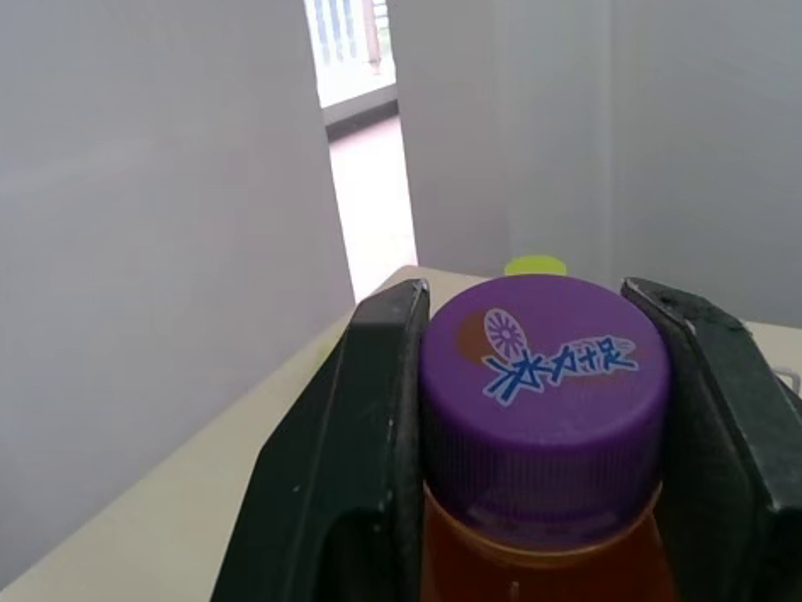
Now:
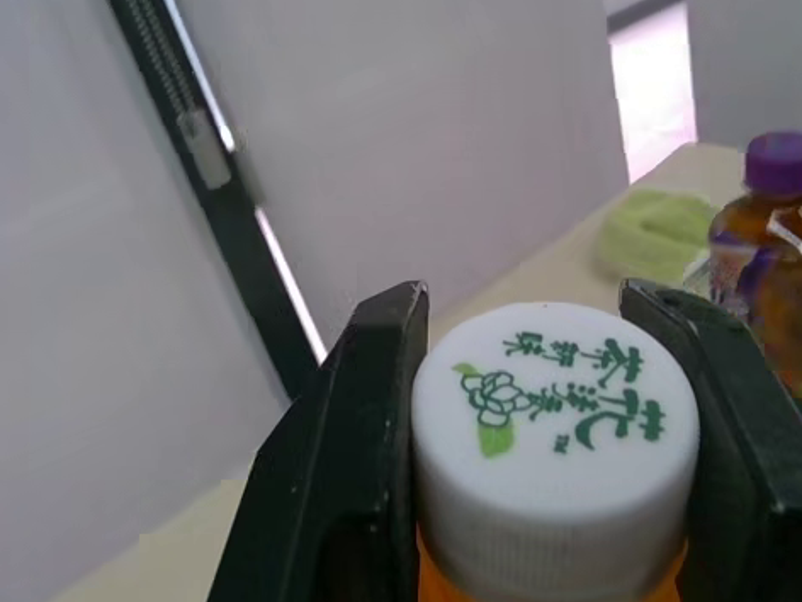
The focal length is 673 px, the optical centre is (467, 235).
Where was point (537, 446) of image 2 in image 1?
moved
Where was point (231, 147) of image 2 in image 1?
out of view
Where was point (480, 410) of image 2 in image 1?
moved
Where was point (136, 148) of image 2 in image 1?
out of view
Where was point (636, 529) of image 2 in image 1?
on the gripper
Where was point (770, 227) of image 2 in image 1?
hidden
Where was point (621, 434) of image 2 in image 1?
moved
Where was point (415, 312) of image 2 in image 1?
on the gripper
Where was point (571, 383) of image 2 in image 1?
moved
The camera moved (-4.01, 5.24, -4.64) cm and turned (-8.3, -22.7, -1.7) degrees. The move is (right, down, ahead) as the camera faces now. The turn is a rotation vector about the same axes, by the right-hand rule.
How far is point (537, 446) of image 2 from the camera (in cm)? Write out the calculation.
Same point in image 1: it moved, so can't triangulate
Depth by eye ≈ 6.7 cm
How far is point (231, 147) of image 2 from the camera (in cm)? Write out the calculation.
Same point in image 1: out of view, so can't triangulate
Depth by eye ≈ 70.7 cm
